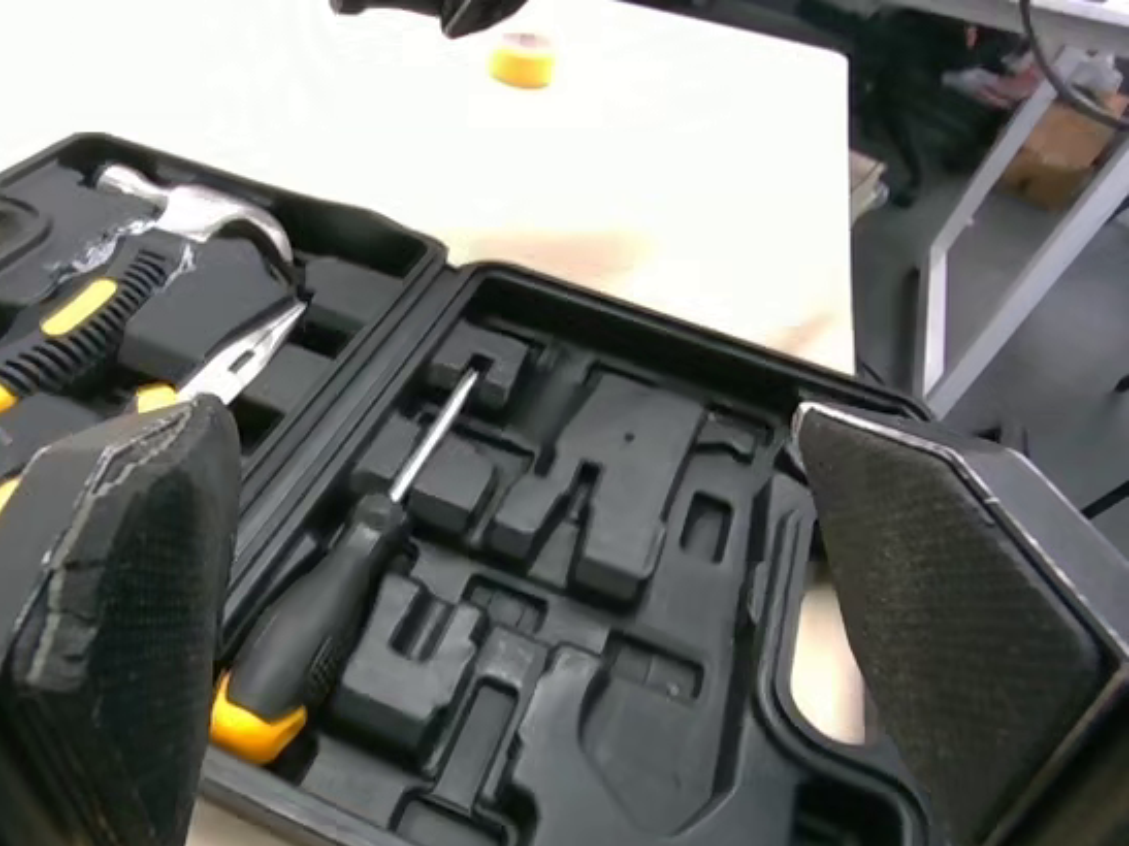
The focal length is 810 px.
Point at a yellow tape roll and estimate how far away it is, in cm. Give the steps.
Pixel: (519, 58)
Endpoints: (490, 60), (556, 60)
Size in the image = 556 - 490 = 66 px
True size: about 4.6 cm
Distance = focal length * true size / size in the image = 810 * 4.6 / 66 = 56.5 cm
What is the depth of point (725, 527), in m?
0.27
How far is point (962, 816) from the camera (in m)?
0.07
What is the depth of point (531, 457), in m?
0.28
